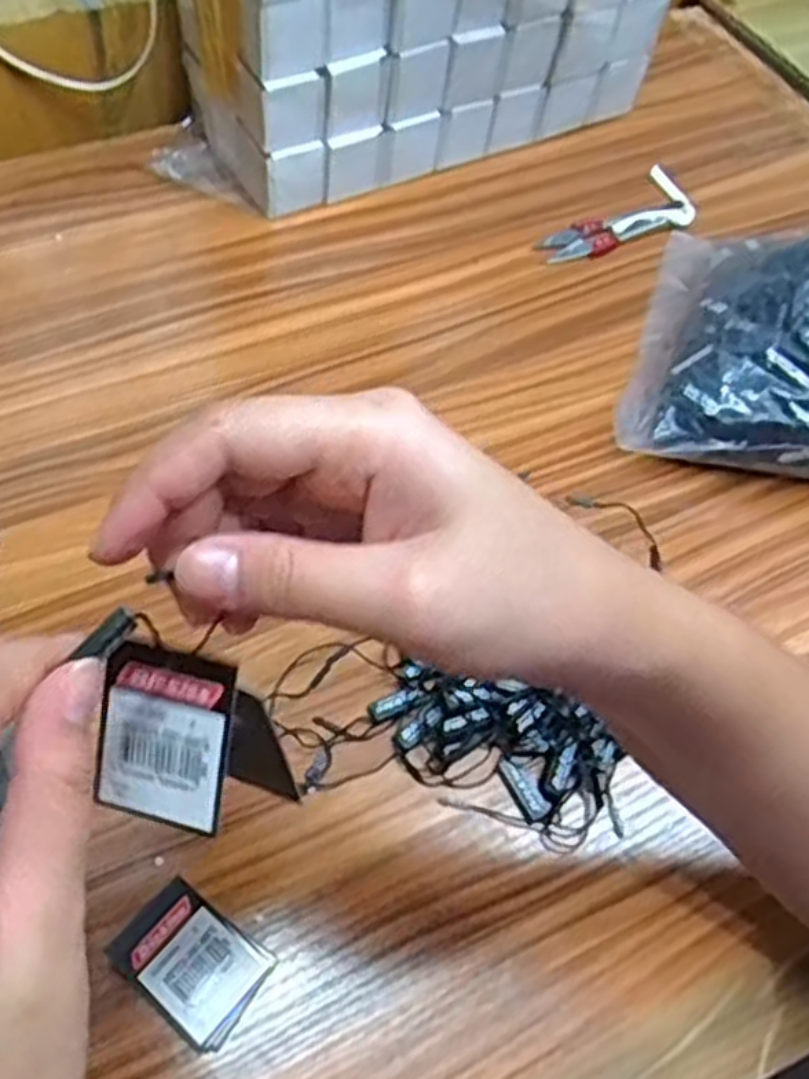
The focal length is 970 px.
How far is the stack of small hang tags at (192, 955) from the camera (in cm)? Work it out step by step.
Edges: (133, 917), (245, 1011)
Real size ≈ 5.5 cm
Apparent size = √((245 - 133)² + (1011 - 917)²) = 146 px
Depth = focal length · real size / apparent size = 970 · 5.5 / 146 = 36.5 cm
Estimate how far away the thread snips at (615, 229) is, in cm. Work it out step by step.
Edges: (547, 263), (673, 178)
Real size ≈ 9.4 cm
Apparent size = √((673 - 547)² + (263 - 178)²) = 152 px
Depth = focal length · real size / apparent size = 970 · 9.4 / 152 = 60.0 cm
